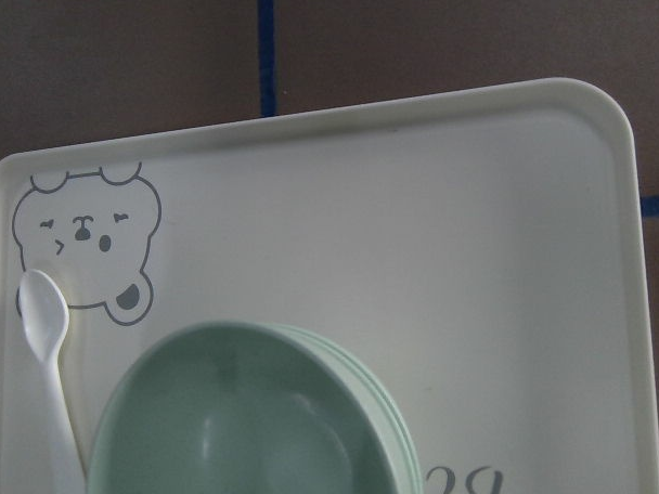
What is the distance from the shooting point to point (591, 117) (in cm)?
23.9

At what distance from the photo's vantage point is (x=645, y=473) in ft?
0.72

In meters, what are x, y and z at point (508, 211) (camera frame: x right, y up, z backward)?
(0.087, 0.017, -0.245)

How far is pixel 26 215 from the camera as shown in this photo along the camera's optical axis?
325mm

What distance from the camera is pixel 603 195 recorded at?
0.23 m

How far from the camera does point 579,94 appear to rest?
0.788ft

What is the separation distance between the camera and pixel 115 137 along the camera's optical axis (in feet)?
1.03

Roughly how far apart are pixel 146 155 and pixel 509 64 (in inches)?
8.31

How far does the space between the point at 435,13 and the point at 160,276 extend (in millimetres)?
211

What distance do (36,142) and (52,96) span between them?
32 mm

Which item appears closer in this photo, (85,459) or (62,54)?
(85,459)

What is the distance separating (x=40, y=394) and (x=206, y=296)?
0.419ft

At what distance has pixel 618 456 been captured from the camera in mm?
222

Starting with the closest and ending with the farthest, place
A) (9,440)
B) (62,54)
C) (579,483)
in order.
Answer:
(579,483) < (9,440) < (62,54)

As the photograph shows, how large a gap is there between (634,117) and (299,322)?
191 millimetres

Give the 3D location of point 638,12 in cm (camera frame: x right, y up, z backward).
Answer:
(14.8, 11.2, -24.0)

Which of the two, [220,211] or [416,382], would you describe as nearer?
[416,382]

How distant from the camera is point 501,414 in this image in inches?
9.31

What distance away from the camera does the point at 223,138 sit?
289mm

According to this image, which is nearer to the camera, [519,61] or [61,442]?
[519,61]

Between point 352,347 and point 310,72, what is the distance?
154mm

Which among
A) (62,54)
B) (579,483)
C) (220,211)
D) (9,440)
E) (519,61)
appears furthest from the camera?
(62,54)

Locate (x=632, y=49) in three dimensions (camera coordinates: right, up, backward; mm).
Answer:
(144, 94, -239)
